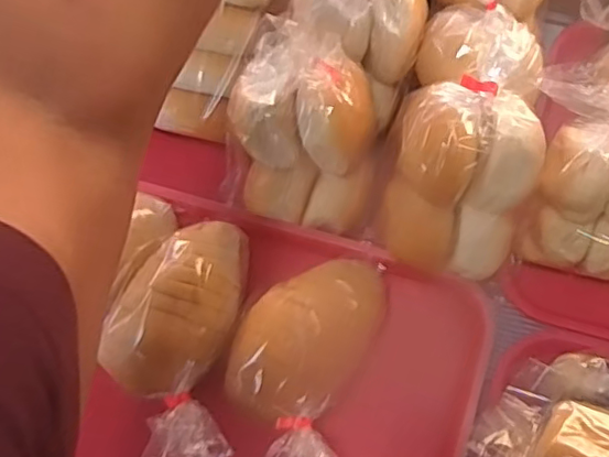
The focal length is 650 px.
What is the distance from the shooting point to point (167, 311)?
1.643 ft

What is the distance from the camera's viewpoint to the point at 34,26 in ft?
0.797

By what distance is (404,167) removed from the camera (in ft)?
1.532

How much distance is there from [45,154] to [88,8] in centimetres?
5.3

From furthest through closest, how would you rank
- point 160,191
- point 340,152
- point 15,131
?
point 160,191
point 340,152
point 15,131

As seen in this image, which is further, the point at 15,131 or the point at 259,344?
the point at 259,344

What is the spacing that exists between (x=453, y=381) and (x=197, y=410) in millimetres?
200

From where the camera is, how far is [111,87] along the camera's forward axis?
25.6 cm

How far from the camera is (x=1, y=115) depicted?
24.0 centimetres

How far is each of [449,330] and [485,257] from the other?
0.075 meters

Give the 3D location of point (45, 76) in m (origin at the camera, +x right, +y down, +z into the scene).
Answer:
(-0.087, -0.052, 0.245)

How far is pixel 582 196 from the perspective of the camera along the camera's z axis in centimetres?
46.3

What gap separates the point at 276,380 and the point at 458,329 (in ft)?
0.502

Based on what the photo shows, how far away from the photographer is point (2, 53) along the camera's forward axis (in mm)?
242

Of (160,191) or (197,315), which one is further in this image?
(160,191)

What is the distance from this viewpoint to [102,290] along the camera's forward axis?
0.267 metres

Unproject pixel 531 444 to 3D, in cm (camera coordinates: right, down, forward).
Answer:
(15.4, 14.7, 41.5)

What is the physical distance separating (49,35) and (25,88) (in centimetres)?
2.0

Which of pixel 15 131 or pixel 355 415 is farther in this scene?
pixel 355 415

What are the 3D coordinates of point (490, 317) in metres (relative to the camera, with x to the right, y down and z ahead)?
(0.152, 0.072, 0.507)

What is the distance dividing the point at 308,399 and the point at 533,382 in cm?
16.7

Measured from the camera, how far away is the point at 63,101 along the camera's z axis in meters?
0.248

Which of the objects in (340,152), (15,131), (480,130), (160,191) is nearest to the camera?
(15,131)
